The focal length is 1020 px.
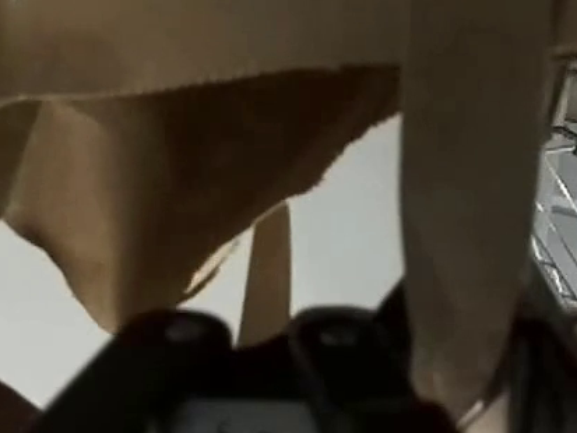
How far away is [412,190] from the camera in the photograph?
125 millimetres

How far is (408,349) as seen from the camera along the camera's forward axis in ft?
0.421

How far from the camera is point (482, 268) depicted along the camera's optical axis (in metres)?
0.124

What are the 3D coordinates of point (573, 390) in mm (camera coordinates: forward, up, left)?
(125, -21, -35)

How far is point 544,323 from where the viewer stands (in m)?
0.134

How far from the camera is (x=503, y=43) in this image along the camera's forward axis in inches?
4.75

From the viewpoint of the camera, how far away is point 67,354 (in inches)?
25.93

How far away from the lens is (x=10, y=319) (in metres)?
0.624

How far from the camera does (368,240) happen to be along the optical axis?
90.2 centimetres

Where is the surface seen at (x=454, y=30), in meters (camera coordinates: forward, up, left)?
(0.122, 0.022, -0.020)

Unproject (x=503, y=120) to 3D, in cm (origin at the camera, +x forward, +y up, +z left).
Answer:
(12.1, 1.1, -2.5)

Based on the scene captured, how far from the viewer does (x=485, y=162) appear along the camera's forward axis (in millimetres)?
122
